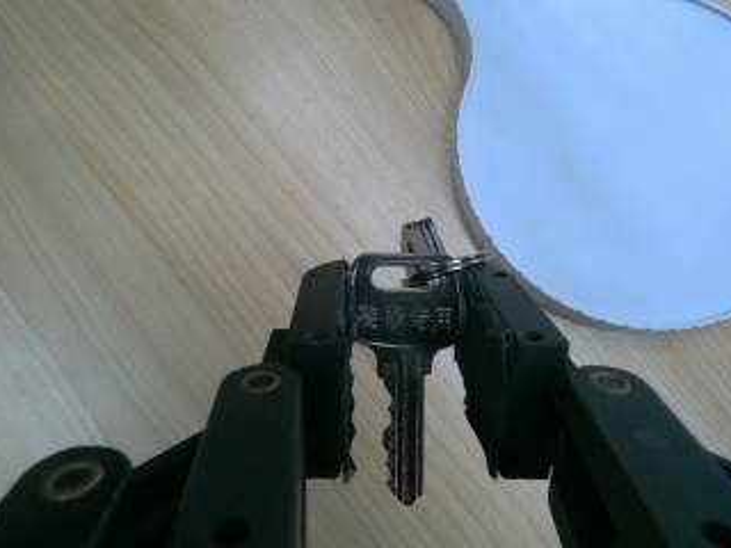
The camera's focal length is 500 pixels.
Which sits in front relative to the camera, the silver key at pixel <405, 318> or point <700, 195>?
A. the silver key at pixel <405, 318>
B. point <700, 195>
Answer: A
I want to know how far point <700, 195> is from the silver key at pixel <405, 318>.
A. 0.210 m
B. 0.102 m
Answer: A
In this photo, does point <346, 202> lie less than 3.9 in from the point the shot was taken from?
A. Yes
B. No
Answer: B
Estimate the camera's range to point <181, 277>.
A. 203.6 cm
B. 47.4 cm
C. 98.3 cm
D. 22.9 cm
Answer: D
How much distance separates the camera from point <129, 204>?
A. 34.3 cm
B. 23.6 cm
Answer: B
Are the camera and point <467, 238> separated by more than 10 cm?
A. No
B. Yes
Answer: B
